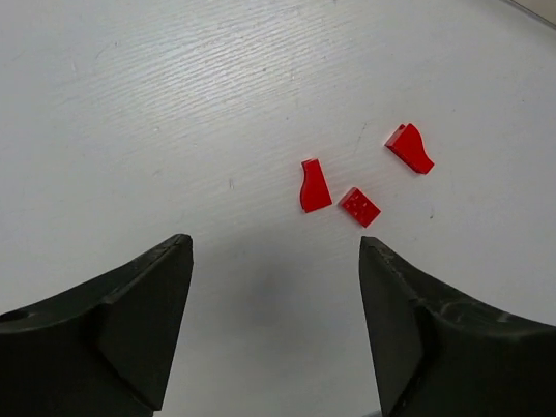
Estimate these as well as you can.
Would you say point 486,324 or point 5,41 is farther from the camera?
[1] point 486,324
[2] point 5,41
[2]
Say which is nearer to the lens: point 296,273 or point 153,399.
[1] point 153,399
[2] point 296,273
[1]
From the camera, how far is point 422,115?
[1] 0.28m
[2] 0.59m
[1]
